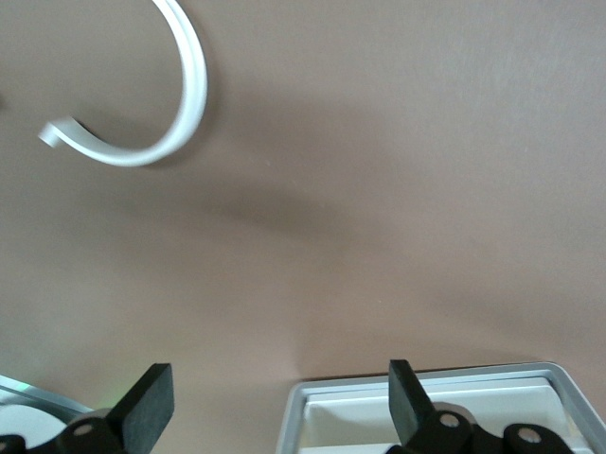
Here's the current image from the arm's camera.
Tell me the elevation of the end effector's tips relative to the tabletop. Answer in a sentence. The drop is 0.198 m.
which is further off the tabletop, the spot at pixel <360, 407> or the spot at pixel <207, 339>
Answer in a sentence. The spot at pixel <360, 407> is higher.
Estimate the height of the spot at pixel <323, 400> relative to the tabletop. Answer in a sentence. Its height is 0.024 m.
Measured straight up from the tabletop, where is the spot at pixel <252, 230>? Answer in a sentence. Its height is 0.000 m.
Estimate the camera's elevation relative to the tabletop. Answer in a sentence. The camera is at 0.320 m.
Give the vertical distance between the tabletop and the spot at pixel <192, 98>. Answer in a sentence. Its height is 0.016 m.
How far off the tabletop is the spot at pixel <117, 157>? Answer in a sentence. Its height is 0.017 m.
